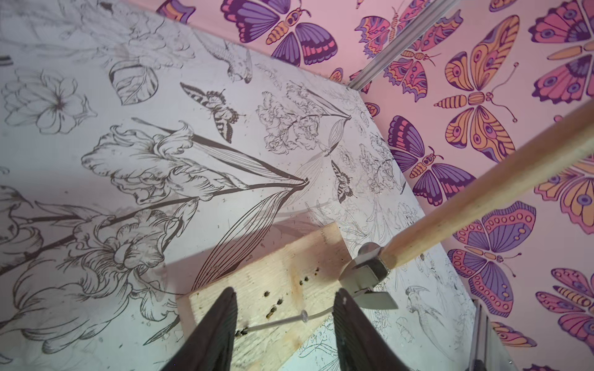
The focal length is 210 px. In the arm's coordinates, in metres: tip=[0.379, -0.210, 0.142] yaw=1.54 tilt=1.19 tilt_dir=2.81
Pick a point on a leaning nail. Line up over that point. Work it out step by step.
Leaning nail: at (276, 322)
Where the gripper would land: (197, 319)
Offset right in the image: about 0.057 m
Offset up in the image: about -0.002 m
Image right, in the arm's axes = (cos(yaw), sin(yaw)) = (cos(1.54), sin(1.54)) = (0.031, 1.000)
Image up, in the arm's axes = (-sin(yaw), cos(yaw)) = (-1.000, 0.031)
Move = offset right * image right + offset up * image up = 0.057 * (0.031, 1.000) + (-0.002) * (-1.000, 0.031) = (0.004, 0.057) m
New position = tip + move = (0.379, -0.210) + (0.004, 0.057) = (0.383, -0.153) m
Length of the move = sqrt(0.004^2 + 0.057^2) = 0.057 m
Lined up to begin with (within 0.02 m)? 0.057 >= 0.02, so no
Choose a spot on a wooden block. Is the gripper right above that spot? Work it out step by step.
Wooden block: at (289, 257)
Where the gripper would land: (197, 319)
Offset right in the image: about 0.070 m
Offset up in the image: about 0.053 m
Image right, in the arm's axes = (cos(yaw), sin(yaw)) = (cos(1.54), sin(1.54)) = (0.031, 1.000)
Image up, in the arm's axes = (-sin(yaw), cos(yaw)) = (-1.000, 0.031)
Move = offset right * image right + offset up * image up = 0.070 * (0.031, 1.000) + 0.053 * (-1.000, 0.031) = (-0.051, 0.072) m
New position = tip + move = (0.379, -0.210) + (-0.051, 0.072) = (0.328, -0.138) m
Length of the move = sqrt((-0.051)^2 + 0.072^2) = 0.088 m
Lined up (within 0.02 m)? 0.088 >= 0.02, so no
